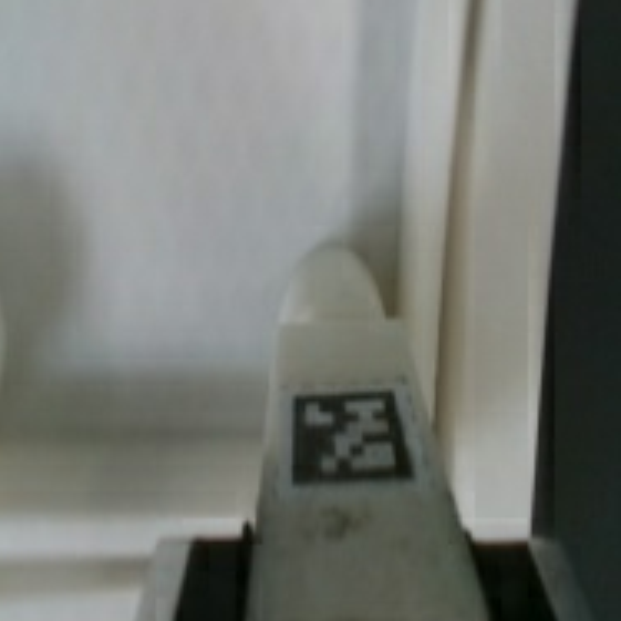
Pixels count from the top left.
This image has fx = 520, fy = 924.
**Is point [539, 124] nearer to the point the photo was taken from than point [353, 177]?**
Yep

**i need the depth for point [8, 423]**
About 16.3 cm from the camera.

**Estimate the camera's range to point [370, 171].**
Maybe 15.1 cm.

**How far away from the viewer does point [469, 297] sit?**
13.2 cm or so.

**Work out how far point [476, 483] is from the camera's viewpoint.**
Estimated at 14.1 cm.

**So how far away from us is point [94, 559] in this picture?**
Somewhere near 14.4 cm.

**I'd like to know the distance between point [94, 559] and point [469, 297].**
Looks like 10.7 cm.

